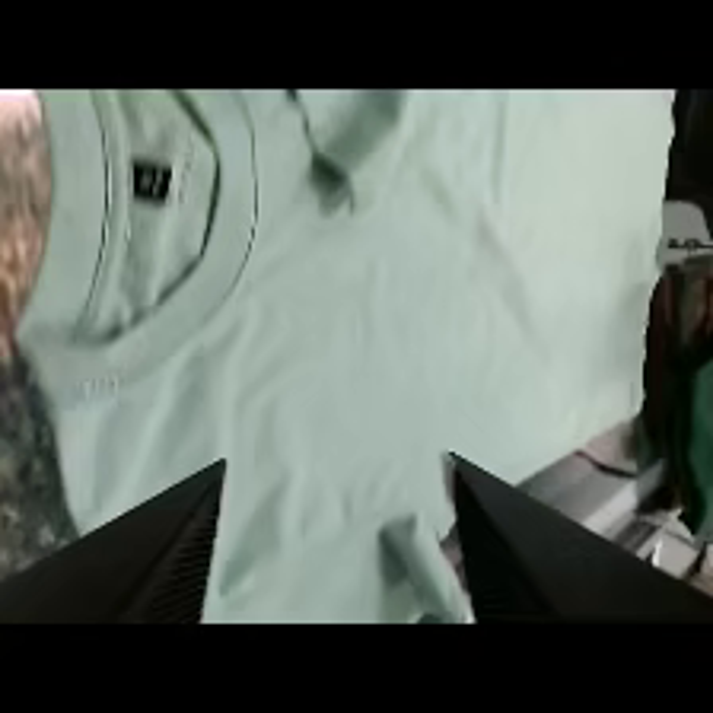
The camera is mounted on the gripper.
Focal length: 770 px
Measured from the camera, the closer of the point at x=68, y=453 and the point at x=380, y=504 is the point at x=68, y=453.
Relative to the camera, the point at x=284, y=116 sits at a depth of 35 centimetres.
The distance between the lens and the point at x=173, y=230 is 32 centimetres.
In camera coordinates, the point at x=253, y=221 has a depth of 35 centimetres.
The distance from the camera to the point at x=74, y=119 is 28 centimetres.
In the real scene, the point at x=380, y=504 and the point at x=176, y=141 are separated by 26 centimetres, point to point.
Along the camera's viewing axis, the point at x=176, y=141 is 31 centimetres out.
